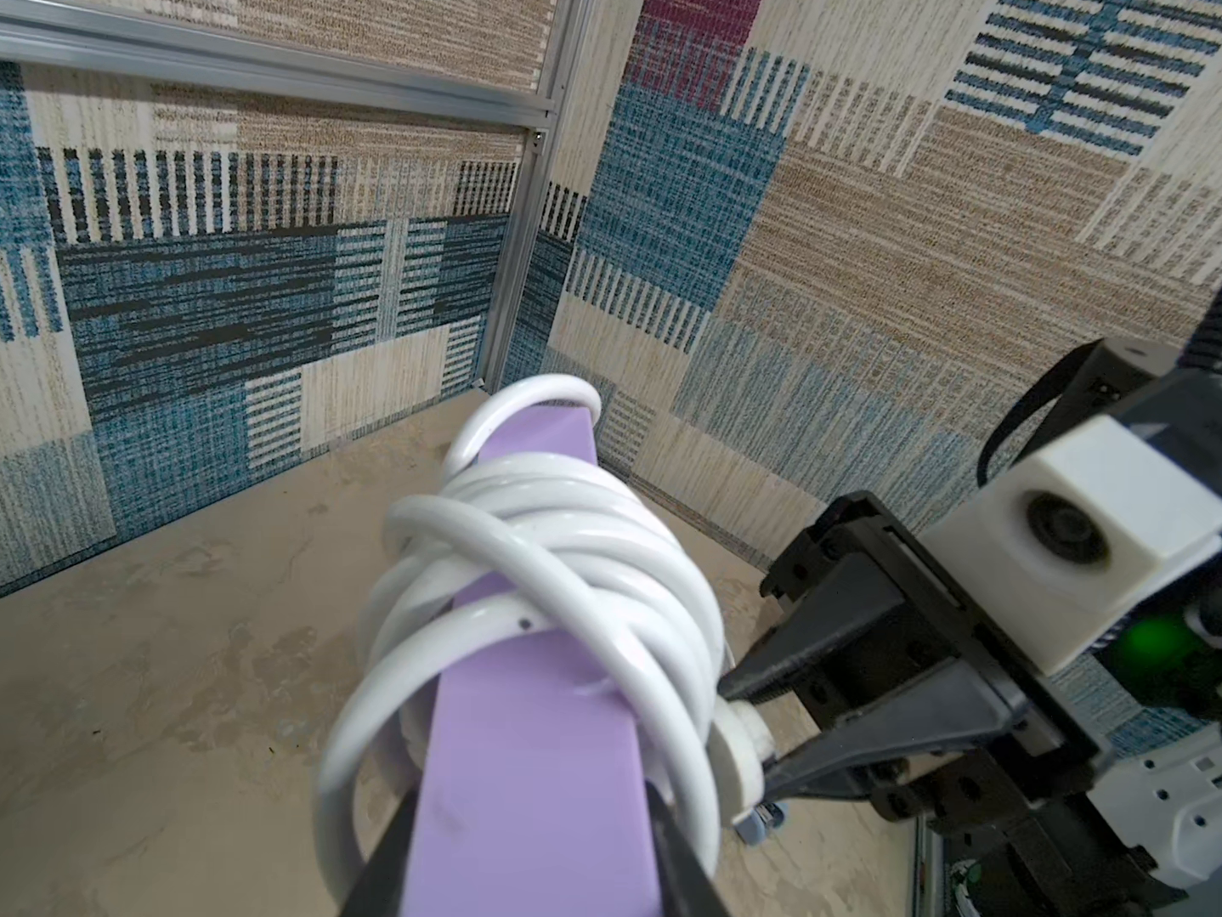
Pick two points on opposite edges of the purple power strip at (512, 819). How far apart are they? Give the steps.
Real size ~ 3.0 cm
Edge pixels: (415, 819), (647, 819)
Apparent size = 647 - 415 = 232 px
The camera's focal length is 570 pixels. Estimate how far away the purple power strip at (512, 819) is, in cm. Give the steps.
Distance from the camera = focal length * real size / apparent size = 570 * 3.0 / 232 = 7.4 cm
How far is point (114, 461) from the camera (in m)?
0.493
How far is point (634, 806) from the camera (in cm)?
7.7
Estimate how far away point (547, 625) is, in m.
0.090
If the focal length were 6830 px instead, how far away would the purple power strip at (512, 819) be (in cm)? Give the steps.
Distance from the camera = focal length * real size / apparent size = 6830 * 3.0 / 232 = 88.3 cm
